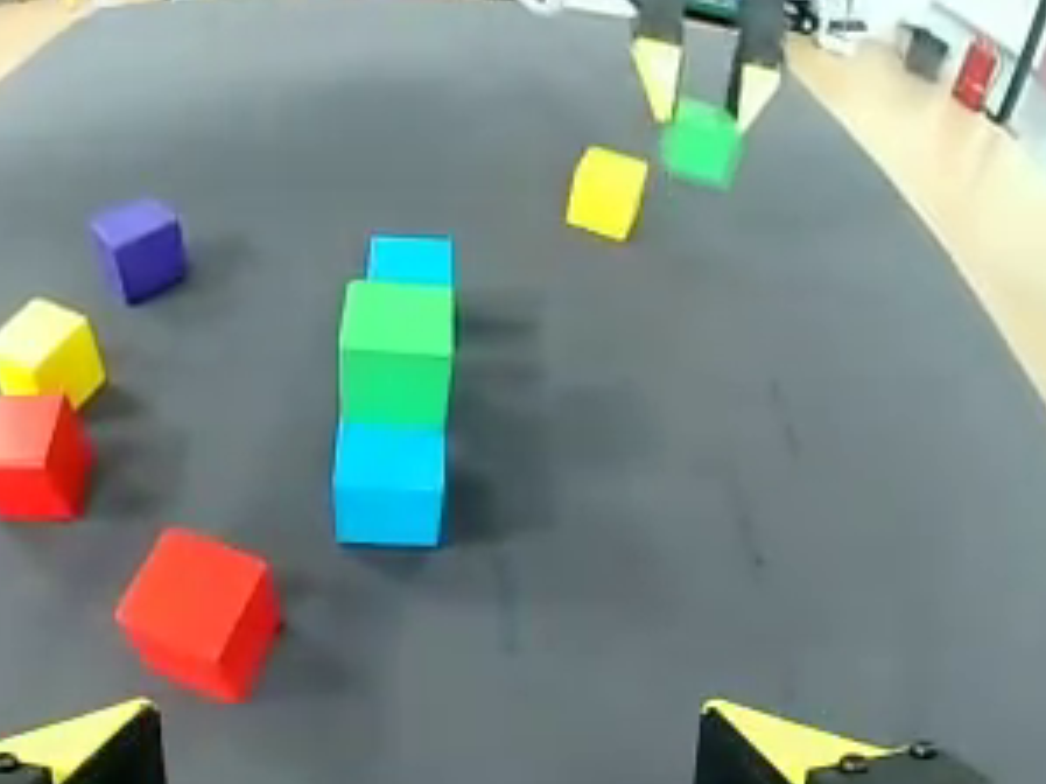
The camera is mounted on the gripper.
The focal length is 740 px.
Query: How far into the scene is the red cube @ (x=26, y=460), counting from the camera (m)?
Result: 0.191 m
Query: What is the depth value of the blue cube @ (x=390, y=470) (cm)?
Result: 20.1 cm
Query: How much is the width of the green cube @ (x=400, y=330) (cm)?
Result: 2.9 cm
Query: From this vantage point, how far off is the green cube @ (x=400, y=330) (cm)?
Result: 19.2 cm
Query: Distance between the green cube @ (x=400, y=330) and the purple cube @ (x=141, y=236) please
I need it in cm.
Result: 14.3 cm
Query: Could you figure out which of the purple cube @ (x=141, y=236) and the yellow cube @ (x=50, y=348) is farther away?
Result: the purple cube
